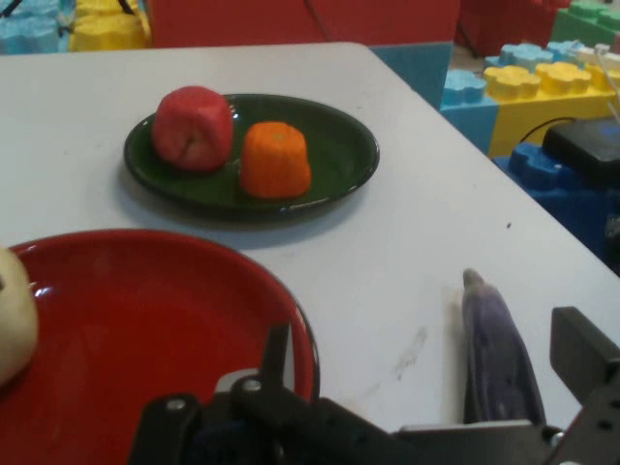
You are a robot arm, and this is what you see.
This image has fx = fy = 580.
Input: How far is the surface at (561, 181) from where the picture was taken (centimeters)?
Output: About 103.6 cm
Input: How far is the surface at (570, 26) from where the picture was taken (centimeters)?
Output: About 207.5 cm
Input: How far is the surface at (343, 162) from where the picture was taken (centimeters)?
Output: About 55.1 cm
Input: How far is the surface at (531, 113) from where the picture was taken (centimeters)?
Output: About 139.5 cm
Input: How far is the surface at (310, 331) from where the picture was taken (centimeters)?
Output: About 32.8 cm
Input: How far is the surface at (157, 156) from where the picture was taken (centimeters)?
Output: About 52.7 cm
